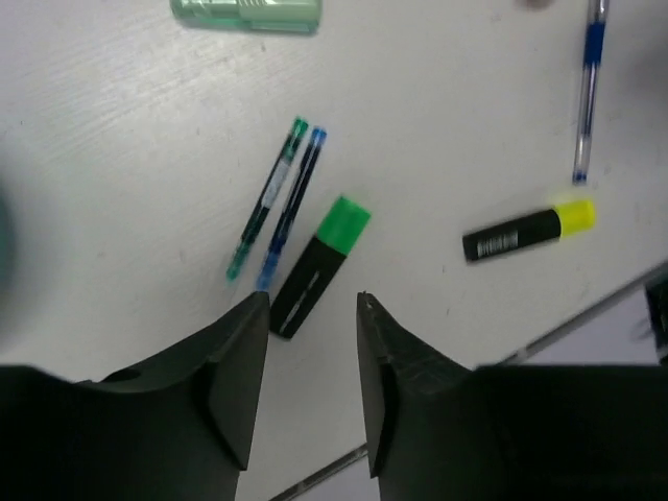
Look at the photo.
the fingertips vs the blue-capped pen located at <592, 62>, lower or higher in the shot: Lower.
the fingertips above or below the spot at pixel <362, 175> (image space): Below.
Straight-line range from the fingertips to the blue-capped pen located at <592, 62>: 29.0 centimeters.
